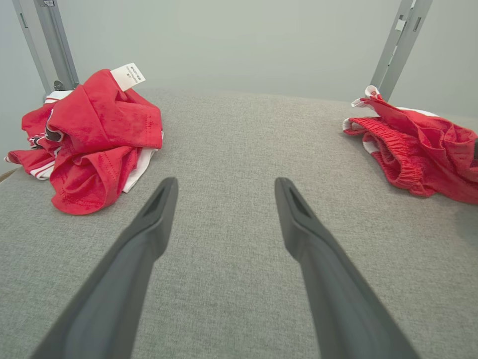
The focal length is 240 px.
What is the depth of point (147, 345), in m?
0.161
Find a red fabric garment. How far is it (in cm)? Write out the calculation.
Position in the image: (420, 147)
Edges: (426, 196), (457, 125)
Size in the image = √((457 − 426)² + (196 − 125)²) = 77 px
Actual size ≈ 8.0 cm
Depth = focal length × actual size / size in the image = 240 × 8.0 / 77 = 24.9 cm
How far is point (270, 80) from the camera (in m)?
0.764
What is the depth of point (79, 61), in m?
0.803
